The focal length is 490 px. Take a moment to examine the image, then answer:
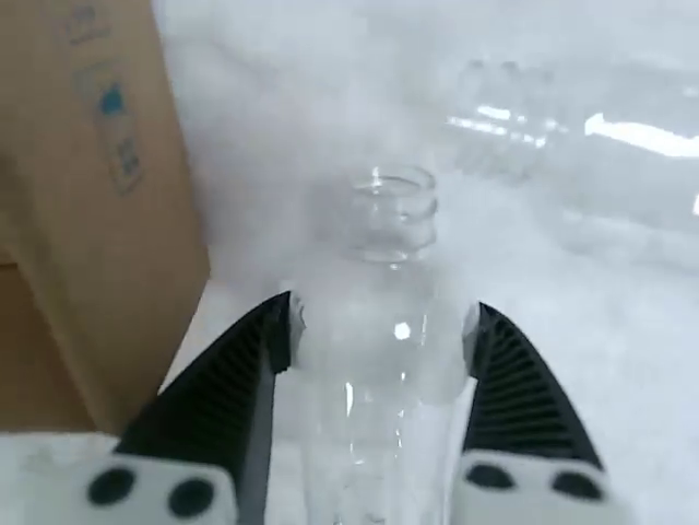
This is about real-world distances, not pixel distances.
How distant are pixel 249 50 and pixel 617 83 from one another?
8.9 cm

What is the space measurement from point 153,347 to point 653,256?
134 mm

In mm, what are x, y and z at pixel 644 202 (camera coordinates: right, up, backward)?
(78, 16, -134)

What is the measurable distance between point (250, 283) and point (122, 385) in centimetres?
6.5

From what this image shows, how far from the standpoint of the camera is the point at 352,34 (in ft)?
0.380

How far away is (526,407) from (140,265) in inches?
3.16

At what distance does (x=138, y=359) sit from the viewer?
95 millimetres

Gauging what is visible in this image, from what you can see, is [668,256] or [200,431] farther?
[668,256]

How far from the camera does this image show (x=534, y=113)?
0.408 ft

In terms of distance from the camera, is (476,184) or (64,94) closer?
(64,94)

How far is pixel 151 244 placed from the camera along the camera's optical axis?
0.103m

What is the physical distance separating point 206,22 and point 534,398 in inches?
4.29

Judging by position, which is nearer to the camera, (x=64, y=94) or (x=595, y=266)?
(x=64, y=94)

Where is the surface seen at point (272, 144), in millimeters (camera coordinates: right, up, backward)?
(-22, 31, -129)

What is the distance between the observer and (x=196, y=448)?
84 millimetres

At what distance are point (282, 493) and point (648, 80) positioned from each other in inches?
7.18

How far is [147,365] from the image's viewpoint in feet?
0.322

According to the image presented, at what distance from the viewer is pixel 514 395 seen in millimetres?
98

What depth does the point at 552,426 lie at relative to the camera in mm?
90

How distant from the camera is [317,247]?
0.475ft

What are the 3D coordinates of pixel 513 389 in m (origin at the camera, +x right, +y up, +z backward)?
(0.031, -0.026, -0.100)
